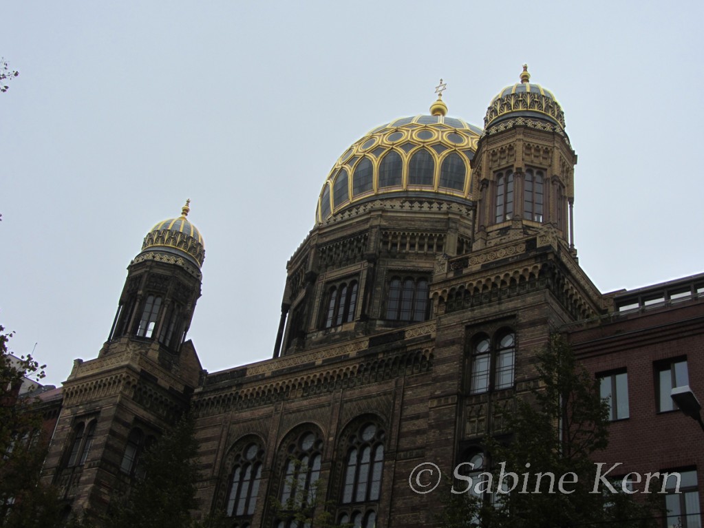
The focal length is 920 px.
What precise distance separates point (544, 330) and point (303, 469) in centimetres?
1037

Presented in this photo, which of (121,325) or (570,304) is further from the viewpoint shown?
(121,325)

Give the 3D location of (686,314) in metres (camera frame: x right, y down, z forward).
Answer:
(8.74, 1.31, 24.02)

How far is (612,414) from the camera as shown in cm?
2358

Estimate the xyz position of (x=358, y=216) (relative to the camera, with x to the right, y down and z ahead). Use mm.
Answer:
(291, -2224, 43031)

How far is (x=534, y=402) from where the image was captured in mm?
24455

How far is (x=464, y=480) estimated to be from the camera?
23579 millimetres

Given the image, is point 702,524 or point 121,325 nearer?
point 702,524

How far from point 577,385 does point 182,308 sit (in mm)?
26044

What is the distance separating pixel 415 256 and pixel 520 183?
10155mm

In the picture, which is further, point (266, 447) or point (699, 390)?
point (266, 447)

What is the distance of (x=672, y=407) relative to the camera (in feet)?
74.1

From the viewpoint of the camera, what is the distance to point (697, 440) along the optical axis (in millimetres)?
21565

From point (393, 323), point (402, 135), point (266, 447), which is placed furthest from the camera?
point (402, 135)

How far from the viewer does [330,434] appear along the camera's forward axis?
31.3m

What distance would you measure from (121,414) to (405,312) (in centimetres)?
1251

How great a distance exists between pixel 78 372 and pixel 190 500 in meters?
12.6

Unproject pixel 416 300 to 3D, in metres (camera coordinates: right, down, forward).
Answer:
(2.80, 1.58, 39.81)

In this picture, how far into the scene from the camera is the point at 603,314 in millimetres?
28815

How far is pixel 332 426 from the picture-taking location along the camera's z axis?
31531 millimetres

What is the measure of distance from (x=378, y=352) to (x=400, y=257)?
33.2 feet

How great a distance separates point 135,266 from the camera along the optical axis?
141 feet

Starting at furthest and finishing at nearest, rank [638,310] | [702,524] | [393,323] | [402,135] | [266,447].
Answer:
[402,135] → [393,323] → [266,447] → [638,310] → [702,524]
